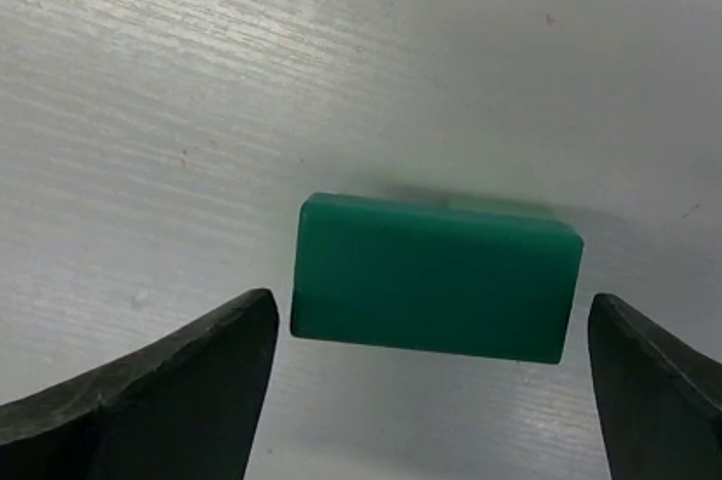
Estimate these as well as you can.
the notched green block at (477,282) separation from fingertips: 15 mm.
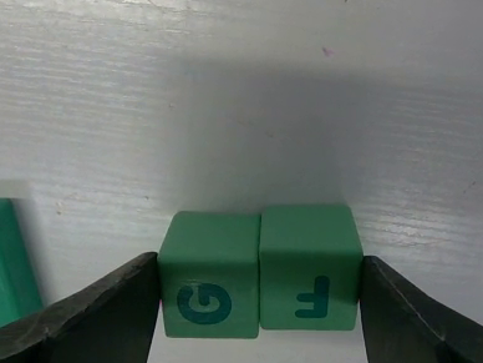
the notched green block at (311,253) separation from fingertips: 20 mm.
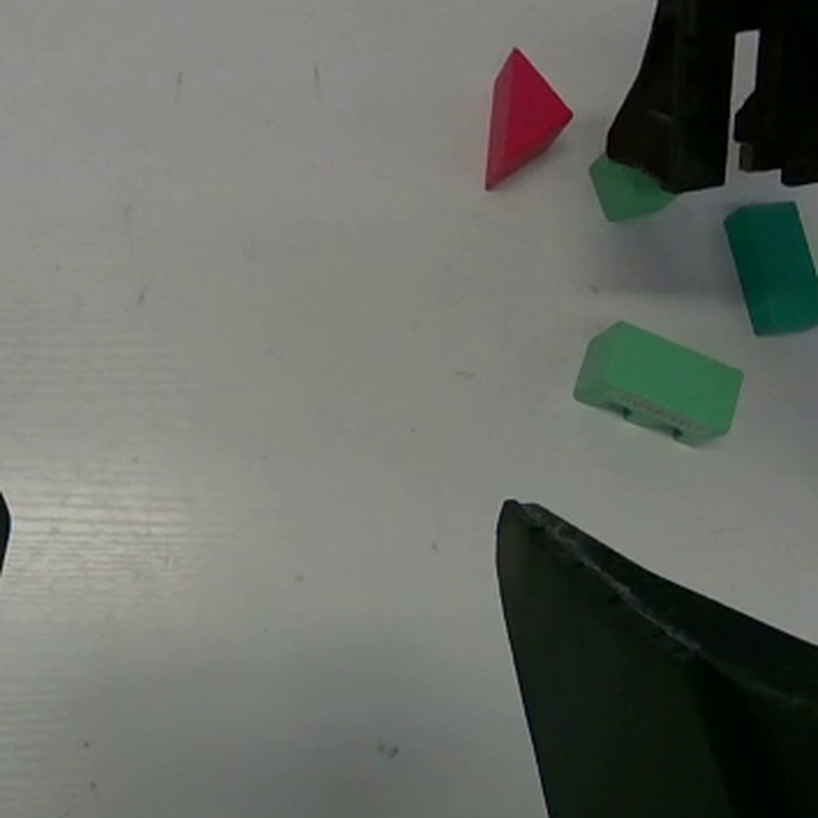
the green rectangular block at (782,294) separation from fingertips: 356 mm.
